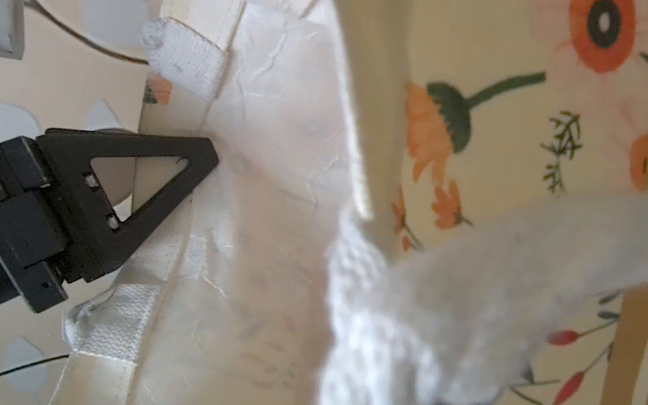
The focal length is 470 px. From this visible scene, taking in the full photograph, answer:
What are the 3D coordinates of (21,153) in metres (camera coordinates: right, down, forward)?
(-0.121, -0.018, 0.219)

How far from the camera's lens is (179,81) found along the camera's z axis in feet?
0.876

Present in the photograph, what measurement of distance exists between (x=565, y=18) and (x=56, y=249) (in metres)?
0.215

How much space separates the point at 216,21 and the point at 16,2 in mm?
86

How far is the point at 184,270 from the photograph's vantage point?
27.2 cm

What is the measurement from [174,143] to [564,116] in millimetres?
206

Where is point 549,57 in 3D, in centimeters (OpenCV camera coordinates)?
(5.3, -3.2, 10.5)

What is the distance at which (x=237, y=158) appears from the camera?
279mm

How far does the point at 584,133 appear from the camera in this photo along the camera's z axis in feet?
0.363

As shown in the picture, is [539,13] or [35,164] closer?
[539,13]

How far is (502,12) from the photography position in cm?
9.8

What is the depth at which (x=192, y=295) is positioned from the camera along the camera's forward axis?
0.270 m

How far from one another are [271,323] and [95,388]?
0.090m

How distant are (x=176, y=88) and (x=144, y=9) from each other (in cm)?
30.8

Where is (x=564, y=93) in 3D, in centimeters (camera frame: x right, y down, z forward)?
(5.9, -2.5, 10.7)

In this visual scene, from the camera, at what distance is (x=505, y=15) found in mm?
99

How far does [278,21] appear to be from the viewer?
0.249m

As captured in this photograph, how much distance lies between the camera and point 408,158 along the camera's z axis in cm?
8.8

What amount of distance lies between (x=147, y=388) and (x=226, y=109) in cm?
14.4
